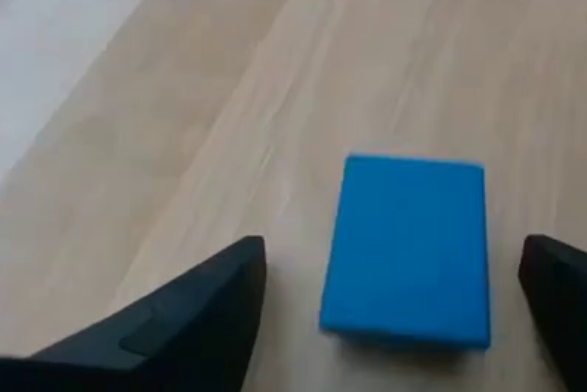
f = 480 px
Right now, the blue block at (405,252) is 1.2 inches from the gripper tips.
